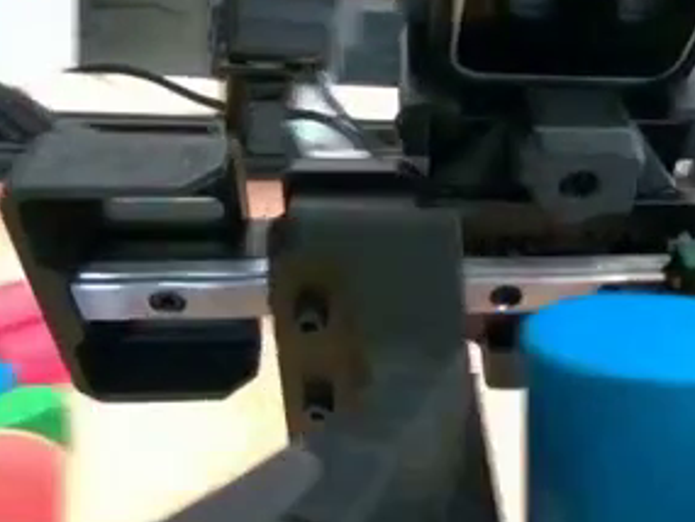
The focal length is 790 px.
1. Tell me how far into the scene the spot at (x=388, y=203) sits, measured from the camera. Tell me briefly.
Roughly 13.3 cm from the viewpoint.
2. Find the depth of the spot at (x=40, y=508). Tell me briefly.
35.4 cm or so.
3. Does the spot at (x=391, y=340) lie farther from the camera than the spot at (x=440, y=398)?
Yes.
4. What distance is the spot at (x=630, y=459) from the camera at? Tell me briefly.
The spot at (x=630, y=459) sits about 8.3 cm away.
